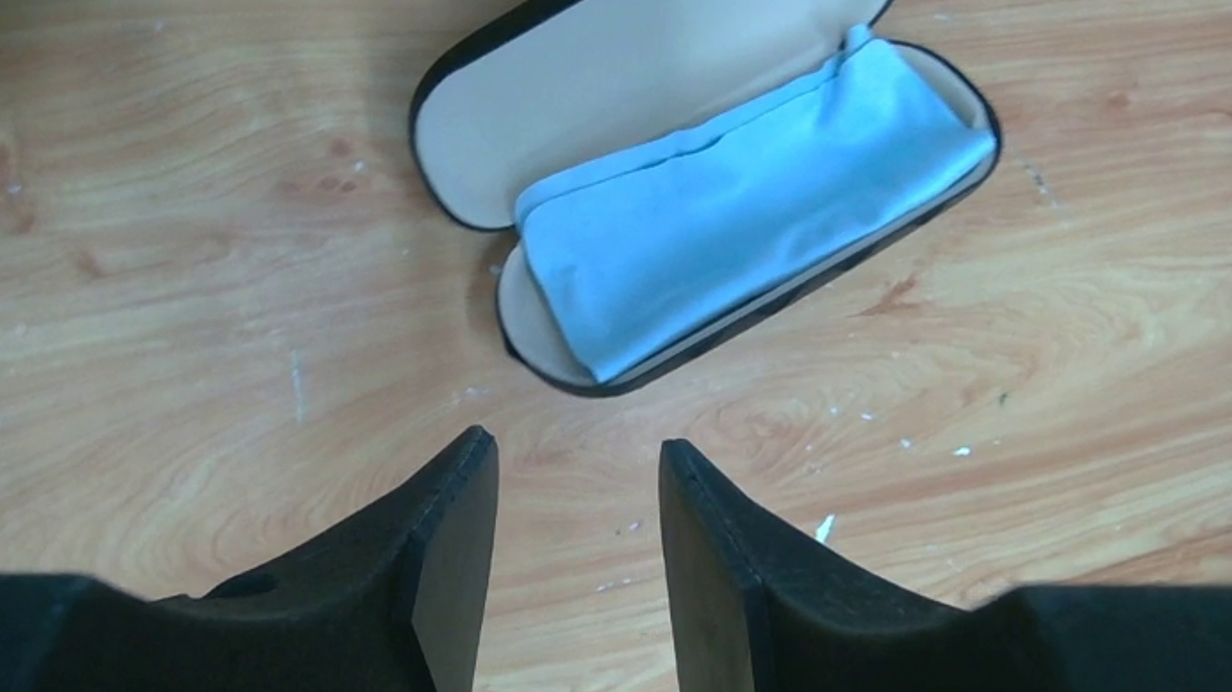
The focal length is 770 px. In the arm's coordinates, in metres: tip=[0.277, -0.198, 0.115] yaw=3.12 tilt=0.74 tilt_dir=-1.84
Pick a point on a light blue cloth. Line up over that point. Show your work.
Light blue cloth: pixel (687, 220)
Where the gripper would land: (505, 357)
Gap right in the image ~ 0.054 m
Gap up in the image ~ 0.045 m
Image right, in the arm's axes = (cos(yaw), sin(yaw)) = (cos(3.12), sin(3.12)) = (-1.000, 0.022)
Image up, in the arm's axes = (-sin(yaw), cos(yaw)) = (-0.022, -1.000)
Move = gap right * image right + gap up * image up = 0.054 * (-1.000, 0.022) + 0.045 * (-0.022, -1.000) = (-0.055, -0.044) m
Goal = tip + move = (0.277, -0.198) + (-0.055, -0.044) = (0.222, -0.242) m
Distance to move = sqrt((-0.055)**2 + (-0.044)**2) = 0.070 m
Already lined up (within 0.02 m)? 0.070 >= 0.02, so no
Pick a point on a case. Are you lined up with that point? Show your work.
Case: pixel (712, 9)
Where the gripper would land: (505, 357)
Gap right in the image ~ 0.062 m
Gap up in the image ~ 0.109 m
Image right, in the arm's axes = (cos(yaw), sin(yaw)) = (cos(3.12), sin(3.12)) = (-1.000, 0.022)
Image up, in the arm's axes = (-sin(yaw), cos(yaw)) = (-0.022, -1.000)
Move = gap right * image right + gap up * image up = 0.062 * (-1.000, 0.022) + 0.109 * (-0.022, -1.000) = (-0.064, -0.108) m
Goal = tip + move = (0.277, -0.198) + (-0.064, -0.108) = (0.213, -0.306) m
Distance to move = sqrt((-0.064)**2 + (-0.108)**2) = 0.126 m
Lined up (within 0.02 m)? 0.126 >= 0.02, so no
